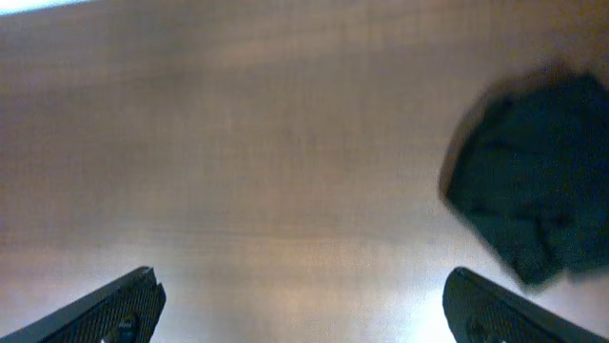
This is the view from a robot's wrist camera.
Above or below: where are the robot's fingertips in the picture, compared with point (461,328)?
Above.
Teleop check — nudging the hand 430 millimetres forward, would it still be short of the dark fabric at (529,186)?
Nope.
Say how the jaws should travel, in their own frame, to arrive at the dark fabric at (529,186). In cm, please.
26.2 centimetres to the right; 9.3 centimetres down; 24.5 centimetres forward.
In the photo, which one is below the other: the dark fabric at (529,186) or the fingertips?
The fingertips.
